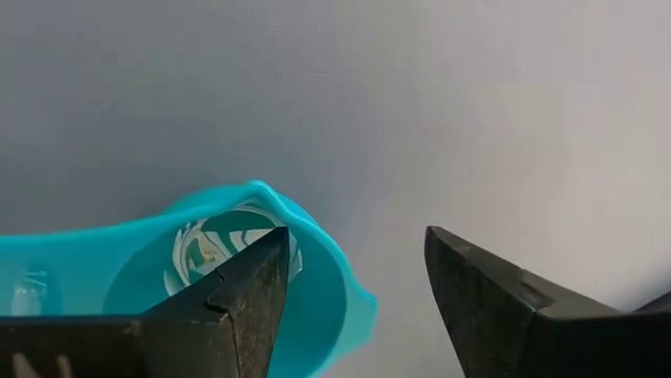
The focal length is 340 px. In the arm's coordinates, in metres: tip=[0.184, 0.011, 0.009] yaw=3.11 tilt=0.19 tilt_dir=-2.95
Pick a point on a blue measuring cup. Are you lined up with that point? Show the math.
Blue measuring cup: at (101, 271)
Spot straight below the gripper: (351, 223)
Gap right in the image ≈ -0.069 m
Gap up in the image ≈ 0.008 m (measured in the arm's xy plane; from this camera angle, the point appears below the landing spot)
Image right, in the arm's axes = (cos(yaw), sin(yaw)) = (cos(3.11), sin(3.11)) = (-1.000, 0.032)
Image up, in the arm's axes = (-sin(yaw), cos(yaw)) = (-0.032, -1.000)
Move = gap right * image right + gap up * image up = -0.069 * (-1.000, 0.032) + 0.008 * (-0.032, -1.000) = (0.069, -0.010) m
New position = tip + move = (0.184, 0.011) + (0.069, -0.010) = (0.253, 0.001) m
Length of the move = sqrt(0.069^2 + (-0.010)^2) = 0.070 m
Lined up (within 0.02 m)? 0.070 >= 0.02, so no
